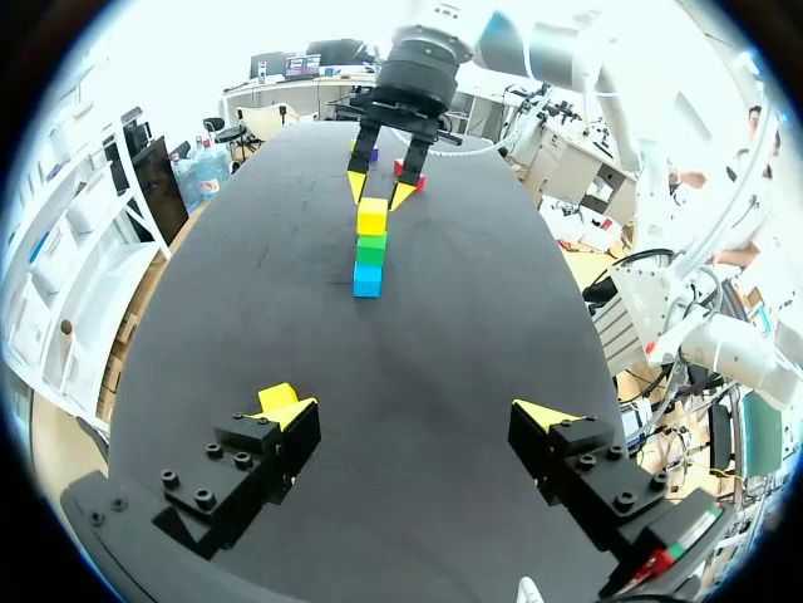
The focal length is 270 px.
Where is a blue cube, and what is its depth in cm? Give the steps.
Location: (366, 275)
Opposite edges: (366, 296), (368, 265)
Size in pixels = √((368 − 366)² + (296 − 265)²) = 31 px
True size ≈ 3.6 cm
Distance from the camera = focal length × true size ÷ size in pixels = 270 × 3.6 ÷ 31 = 31.4 cm
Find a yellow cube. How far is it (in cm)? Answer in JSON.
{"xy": [372, 212], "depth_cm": 26.4}
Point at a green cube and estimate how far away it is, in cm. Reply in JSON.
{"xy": [372, 248], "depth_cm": 27.7}
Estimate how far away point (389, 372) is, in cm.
26.3
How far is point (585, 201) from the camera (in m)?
1.85
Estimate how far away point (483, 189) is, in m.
0.52
